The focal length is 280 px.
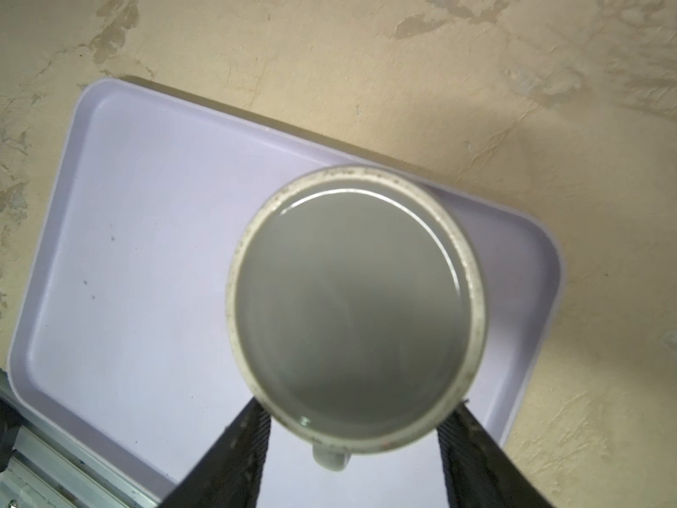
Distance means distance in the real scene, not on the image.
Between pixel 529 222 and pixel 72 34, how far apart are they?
1.327 feet

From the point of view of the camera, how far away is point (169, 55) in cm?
24.1

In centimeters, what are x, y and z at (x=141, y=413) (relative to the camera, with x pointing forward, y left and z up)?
(24.2, 15.8, -12.1)

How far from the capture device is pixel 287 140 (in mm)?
200

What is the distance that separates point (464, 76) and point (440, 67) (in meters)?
0.017

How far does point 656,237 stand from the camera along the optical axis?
0.493ft

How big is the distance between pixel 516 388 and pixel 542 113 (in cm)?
15.5

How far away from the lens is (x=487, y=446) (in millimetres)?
69

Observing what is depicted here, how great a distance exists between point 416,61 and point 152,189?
0.223m

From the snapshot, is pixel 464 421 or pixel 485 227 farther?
pixel 485 227

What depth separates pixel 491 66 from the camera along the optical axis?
0.174 m

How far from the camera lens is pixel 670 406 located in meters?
0.148

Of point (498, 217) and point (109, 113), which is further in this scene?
point (109, 113)

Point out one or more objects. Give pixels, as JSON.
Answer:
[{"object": "mug", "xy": [349, 298]}]

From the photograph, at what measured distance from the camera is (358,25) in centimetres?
19.8

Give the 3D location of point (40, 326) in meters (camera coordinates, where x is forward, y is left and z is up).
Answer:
(0.272, 0.265, -0.060)

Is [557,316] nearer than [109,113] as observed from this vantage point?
Yes

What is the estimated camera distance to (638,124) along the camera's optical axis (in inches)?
6.01
